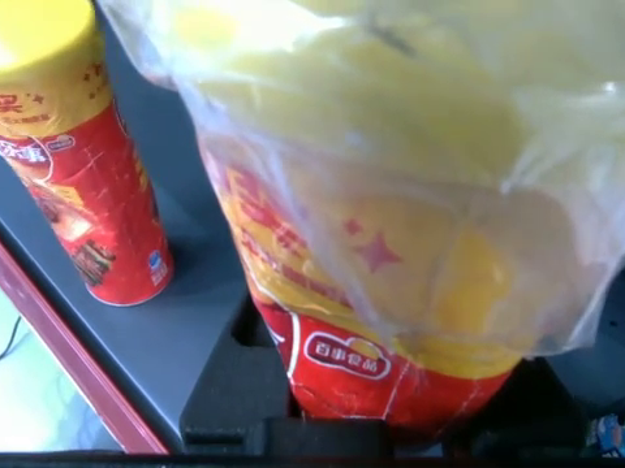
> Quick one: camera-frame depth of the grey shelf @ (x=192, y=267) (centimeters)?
The estimated depth of the grey shelf @ (x=192, y=267) from the camera is 37.0cm.
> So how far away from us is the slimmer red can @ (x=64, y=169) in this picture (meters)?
The slimmer red can @ (x=64, y=169) is at a depth of 0.213m.
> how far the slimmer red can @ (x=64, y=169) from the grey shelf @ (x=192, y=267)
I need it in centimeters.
The direct distance between the slimmer red can @ (x=64, y=169) and the grey shelf @ (x=192, y=267) works out to 16.9cm.
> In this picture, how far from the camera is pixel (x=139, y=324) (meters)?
The camera is separated from pixel (x=139, y=324) by 0.349m.
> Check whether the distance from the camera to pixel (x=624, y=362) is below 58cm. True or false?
true
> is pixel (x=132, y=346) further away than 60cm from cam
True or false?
false
